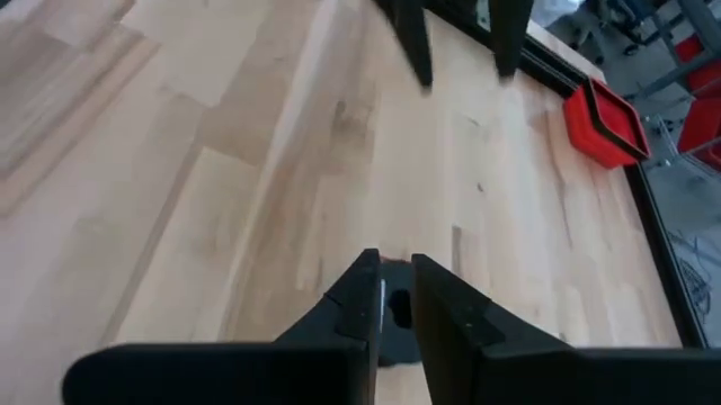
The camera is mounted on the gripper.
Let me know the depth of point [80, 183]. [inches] Depth: 8.3 in.
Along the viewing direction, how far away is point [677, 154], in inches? Looks like 97.8 in.
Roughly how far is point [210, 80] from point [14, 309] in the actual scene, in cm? About 19.0 cm.
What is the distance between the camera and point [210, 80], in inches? I'd say 11.1 in.
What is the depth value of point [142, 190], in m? About 0.225 m from the camera.
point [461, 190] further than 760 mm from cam nope
